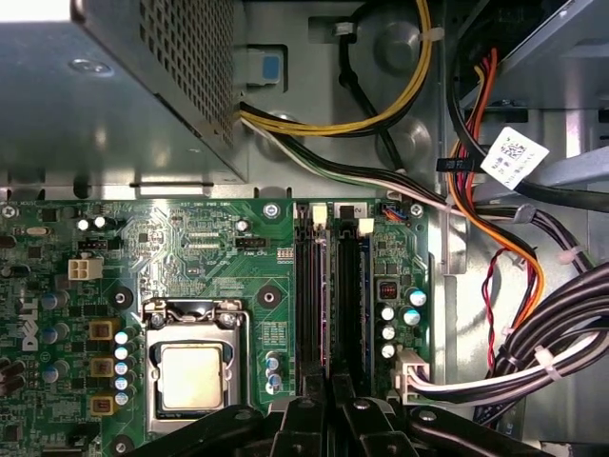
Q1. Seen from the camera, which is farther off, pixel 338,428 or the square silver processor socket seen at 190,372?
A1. the square silver processor socket seen at 190,372

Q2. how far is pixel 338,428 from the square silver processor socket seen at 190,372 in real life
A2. 96 mm

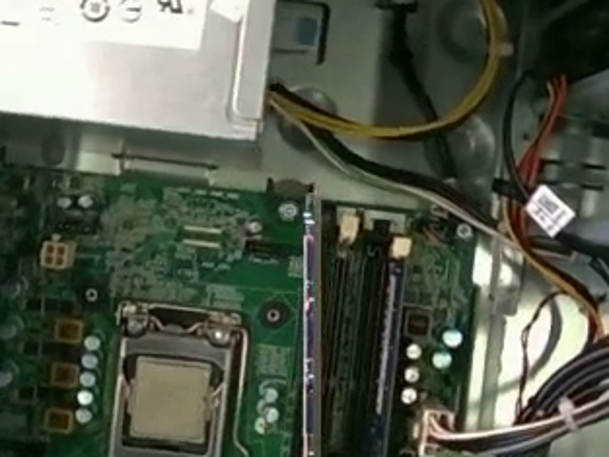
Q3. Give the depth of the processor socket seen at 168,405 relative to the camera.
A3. 311 mm

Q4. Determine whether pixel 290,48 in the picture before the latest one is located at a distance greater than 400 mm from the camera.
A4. no

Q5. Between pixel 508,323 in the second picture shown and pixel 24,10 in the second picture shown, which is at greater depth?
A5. pixel 508,323 in the second picture shown

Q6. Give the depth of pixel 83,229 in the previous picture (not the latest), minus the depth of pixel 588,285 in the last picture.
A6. -155 mm

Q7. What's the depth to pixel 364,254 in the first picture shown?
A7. 172 mm

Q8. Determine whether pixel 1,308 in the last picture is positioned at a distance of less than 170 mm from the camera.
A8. no

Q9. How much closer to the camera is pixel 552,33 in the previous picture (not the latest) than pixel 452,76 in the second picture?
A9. 207 mm

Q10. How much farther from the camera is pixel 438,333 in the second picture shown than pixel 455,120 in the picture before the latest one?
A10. 192 mm

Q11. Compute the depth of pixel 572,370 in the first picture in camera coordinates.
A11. 121 mm

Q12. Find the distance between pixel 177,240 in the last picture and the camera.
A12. 316 mm

